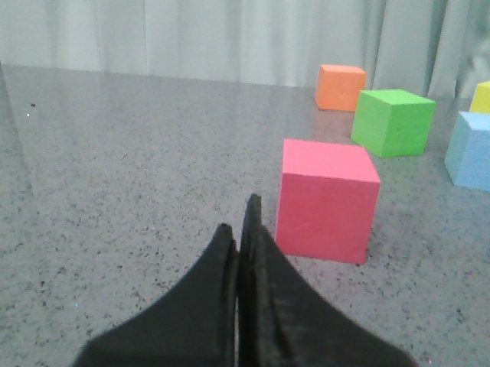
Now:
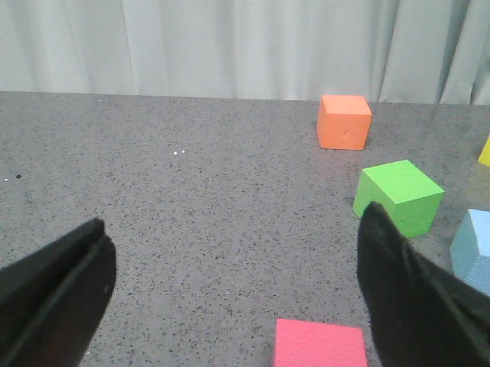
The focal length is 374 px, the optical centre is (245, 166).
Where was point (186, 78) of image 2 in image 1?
[195, 62]
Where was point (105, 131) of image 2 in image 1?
[117, 91]
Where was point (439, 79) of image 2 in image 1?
[426, 71]
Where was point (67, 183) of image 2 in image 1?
[81, 113]
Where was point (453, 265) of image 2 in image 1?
[448, 168]
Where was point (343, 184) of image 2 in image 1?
[341, 127]
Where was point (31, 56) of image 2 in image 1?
[55, 35]
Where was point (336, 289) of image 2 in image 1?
hidden
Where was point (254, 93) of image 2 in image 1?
[257, 79]
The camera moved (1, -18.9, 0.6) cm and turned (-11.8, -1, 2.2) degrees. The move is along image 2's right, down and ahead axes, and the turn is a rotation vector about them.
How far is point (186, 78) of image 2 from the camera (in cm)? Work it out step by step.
Same point in image 1: (195, 62)
Lens distortion: small
Without the rotation = (195, 62) rotated by (11.8, 1, -2.2) degrees = (192, -25)
Shift in y = -25 - 78 = -103 px
Pixels from centre = -25 - 166 = -191 px
Depth = (focal length × move down - pixels from centre × move ahead) / shift = (374 × (-18.9) - (-191) × 0.6) / (-103) = (-7068.6 - (-114.6)) / (-103) = -6954 / (-103) = 67.5 cm
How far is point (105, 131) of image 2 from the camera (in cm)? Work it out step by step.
Same point in image 1: (117, 91)
Lens distortion: small
Without the rotation = (117, 91) rotated by (11.8, 1, -2.2) degrees = (112, 12)
Shift in y = 12 - 131 = -119 px
Pixels from centre = 12 - 166 = -154 px
Depth = (focal length × move down - pixels from centre × move ahead) / shift = (374 × (-18.9) - (-154) × 0.6) / (-119) = (-7068.6 - (-92.4)) / (-119) = -6976.2 / (-119) = 58.6 cm
